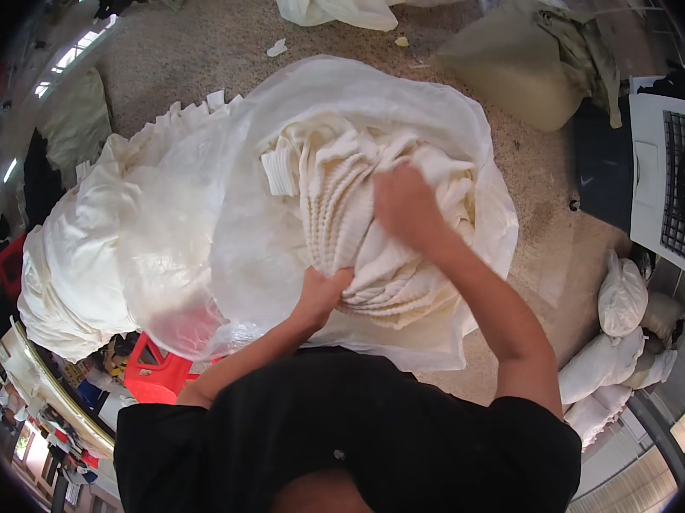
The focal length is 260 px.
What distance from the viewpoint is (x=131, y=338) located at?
41.10 inches

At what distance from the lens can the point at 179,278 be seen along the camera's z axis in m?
0.39

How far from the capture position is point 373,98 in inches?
14.43

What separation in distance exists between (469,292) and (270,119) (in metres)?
0.42

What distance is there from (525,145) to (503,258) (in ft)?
2.75

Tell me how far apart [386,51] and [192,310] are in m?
1.04

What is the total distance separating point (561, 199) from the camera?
99.2 centimetres

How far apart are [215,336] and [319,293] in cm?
21.3

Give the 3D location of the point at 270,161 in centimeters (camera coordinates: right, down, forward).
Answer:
(-11.6, -15.2, 38.8)

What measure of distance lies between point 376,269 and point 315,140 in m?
0.23

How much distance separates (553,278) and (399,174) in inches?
57.57

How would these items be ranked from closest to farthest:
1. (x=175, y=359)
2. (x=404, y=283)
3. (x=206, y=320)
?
(x=404, y=283) → (x=206, y=320) → (x=175, y=359)

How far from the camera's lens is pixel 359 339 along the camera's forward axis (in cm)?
49.2

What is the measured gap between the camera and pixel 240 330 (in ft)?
1.41

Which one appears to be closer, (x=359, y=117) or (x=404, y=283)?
(x=404, y=283)

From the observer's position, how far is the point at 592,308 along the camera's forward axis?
1318mm

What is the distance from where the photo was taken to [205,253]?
396 millimetres

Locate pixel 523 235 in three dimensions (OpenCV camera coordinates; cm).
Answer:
(92.3, -10.9, 110.4)

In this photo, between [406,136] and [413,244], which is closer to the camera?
[413,244]

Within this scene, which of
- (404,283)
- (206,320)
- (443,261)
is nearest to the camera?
(443,261)

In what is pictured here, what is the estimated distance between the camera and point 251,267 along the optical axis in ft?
1.50

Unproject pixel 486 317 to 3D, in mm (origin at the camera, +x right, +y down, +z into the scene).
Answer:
(169, 73, 271)

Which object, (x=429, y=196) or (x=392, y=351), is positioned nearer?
(x=429, y=196)
